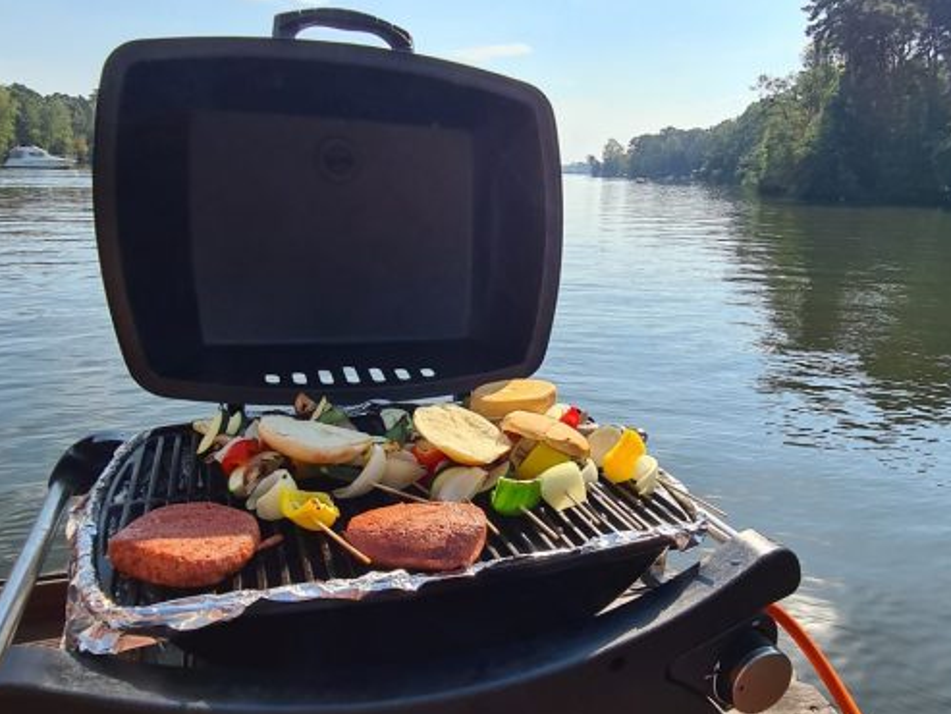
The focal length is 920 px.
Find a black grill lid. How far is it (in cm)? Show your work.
Location: (325, 217)
Edges: (93, 182), (560, 247)
Span in the image = √((560 - 93)² + (247 - 182)²) = 472 px
True span ≈ 45.7 cm
Depth = focal length × true span / span in the image = 920 × 45.7 / 472 = 89.1 cm
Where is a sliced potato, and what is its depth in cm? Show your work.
Location: (313, 440)
Edges: (257, 431), (365, 450)
Span in the image = √((365 - 257)² + (450 - 431)²) = 110 px
True span ≈ 8.8 cm
Depth = focal length × true span / span in the image = 920 × 8.8 / 110 = 73.6 cm
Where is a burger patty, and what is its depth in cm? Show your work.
Location: (186, 545)
Edges: (108, 556), (259, 535)
Span in the image = √((259 - 108)² + (556 - 535)²) = 152 px
True span ≈ 9.9 cm
Depth = focal length × true span / span in the image = 920 × 9.9 / 152 = 59.9 cm
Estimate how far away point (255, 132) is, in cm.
85.4
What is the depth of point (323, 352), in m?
0.947
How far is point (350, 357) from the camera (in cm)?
94.9
